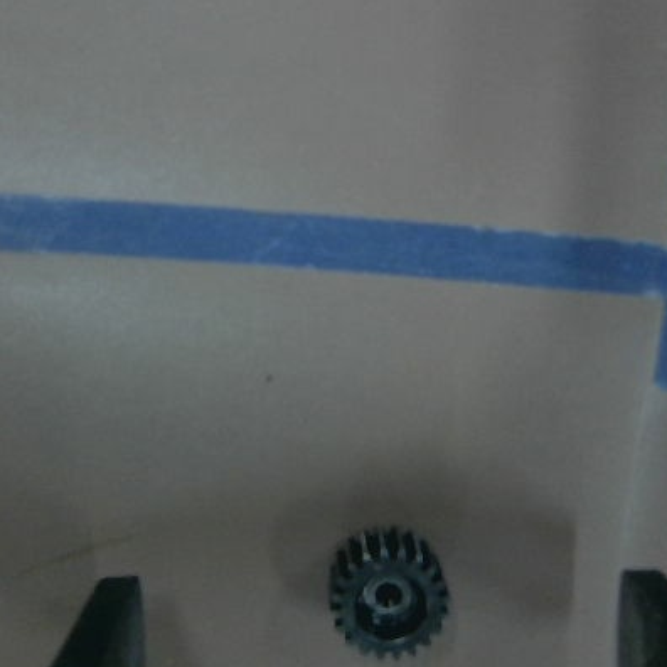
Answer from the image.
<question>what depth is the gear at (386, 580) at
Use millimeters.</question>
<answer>The z-distance from the camera to the gear at (386, 580) is 146 millimeters.</answer>
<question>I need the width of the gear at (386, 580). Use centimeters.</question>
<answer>The breadth of the gear at (386, 580) is about 2.1 centimeters.</answer>
